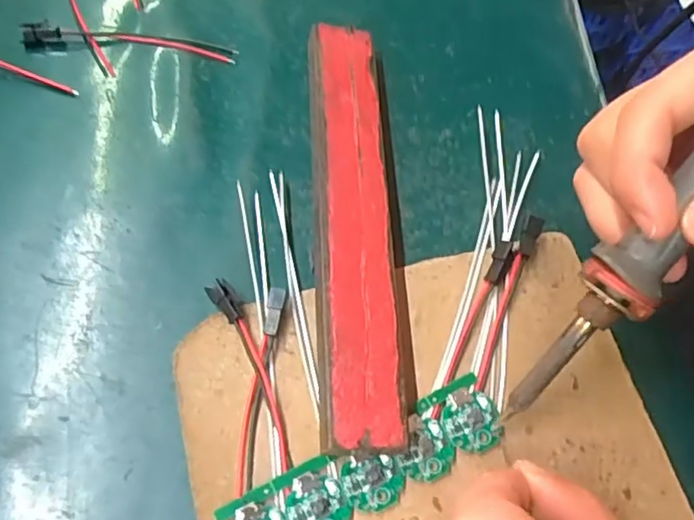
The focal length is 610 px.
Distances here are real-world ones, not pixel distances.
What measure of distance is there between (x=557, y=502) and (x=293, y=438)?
9.3cm

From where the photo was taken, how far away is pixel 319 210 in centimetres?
24.9

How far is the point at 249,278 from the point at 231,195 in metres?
0.042

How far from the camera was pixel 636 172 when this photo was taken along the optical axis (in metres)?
0.192

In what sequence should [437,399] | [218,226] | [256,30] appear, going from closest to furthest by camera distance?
[437,399] → [218,226] → [256,30]

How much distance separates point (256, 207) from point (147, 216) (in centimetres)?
4.8

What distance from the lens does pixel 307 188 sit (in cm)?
27.7

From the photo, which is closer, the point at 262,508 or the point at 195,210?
the point at 262,508

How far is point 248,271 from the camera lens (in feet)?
0.830

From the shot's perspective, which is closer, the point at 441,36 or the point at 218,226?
the point at 218,226

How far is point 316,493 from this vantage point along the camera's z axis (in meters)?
0.216

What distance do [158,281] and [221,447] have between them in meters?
0.074

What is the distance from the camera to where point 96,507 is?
21.4 cm

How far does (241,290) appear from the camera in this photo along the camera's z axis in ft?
0.816

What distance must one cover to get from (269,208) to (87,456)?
0.396 feet

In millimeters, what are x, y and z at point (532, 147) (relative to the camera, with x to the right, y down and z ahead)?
(88, -53, 288)

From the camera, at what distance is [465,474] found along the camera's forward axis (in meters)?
0.226

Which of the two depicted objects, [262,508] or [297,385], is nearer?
[262,508]

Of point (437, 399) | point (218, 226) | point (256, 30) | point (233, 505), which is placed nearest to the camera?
point (233, 505)

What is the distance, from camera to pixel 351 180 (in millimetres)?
252

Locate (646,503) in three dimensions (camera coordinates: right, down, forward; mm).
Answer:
(111, 90, 224)

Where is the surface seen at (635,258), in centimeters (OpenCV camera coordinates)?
(9.5, 0.0, 20.1)

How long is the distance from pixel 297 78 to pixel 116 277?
0.424ft
